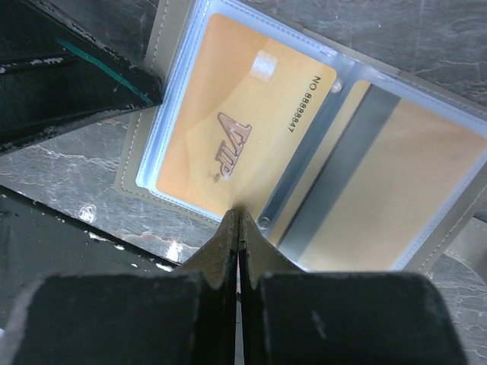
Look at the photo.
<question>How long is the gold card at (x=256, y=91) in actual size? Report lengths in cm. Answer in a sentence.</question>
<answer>Tip to tip, the gold card at (x=256, y=91) measures about 8.5 cm.</answer>
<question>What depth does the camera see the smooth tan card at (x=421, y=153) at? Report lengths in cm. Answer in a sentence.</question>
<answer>The smooth tan card at (x=421, y=153) is at a depth of 12.5 cm.</answer>
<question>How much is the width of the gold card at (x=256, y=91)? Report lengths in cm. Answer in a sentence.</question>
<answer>The true width of the gold card at (x=256, y=91) is 5.5 cm.</answer>
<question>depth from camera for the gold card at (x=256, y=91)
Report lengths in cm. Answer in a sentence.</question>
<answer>The camera's distance to the gold card at (x=256, y=91) comes out to 12.6 cm.</answer>
